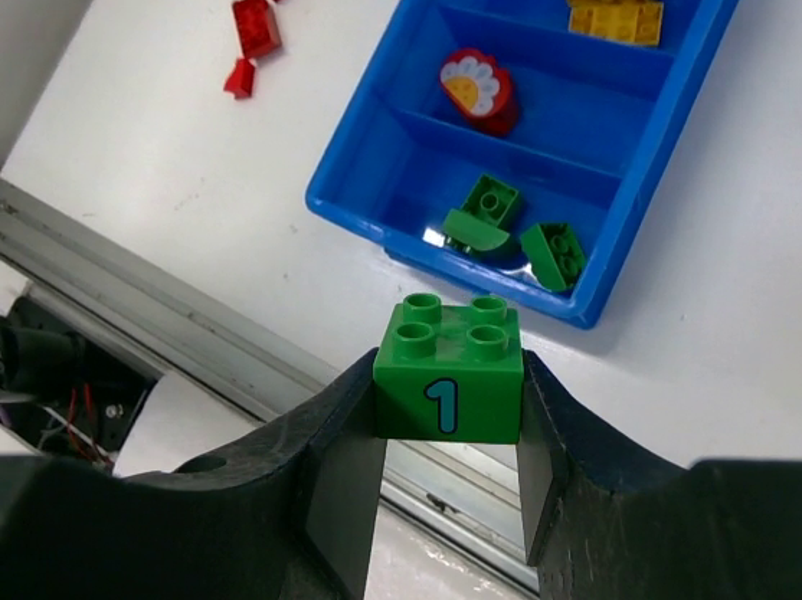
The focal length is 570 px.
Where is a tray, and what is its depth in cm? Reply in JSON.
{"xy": [606, 104], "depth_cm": 40.2}
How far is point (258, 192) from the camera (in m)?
0.490
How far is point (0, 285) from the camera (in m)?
0.557
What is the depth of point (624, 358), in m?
0.368
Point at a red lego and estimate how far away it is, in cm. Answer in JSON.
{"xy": [254, 15], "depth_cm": 51.1}
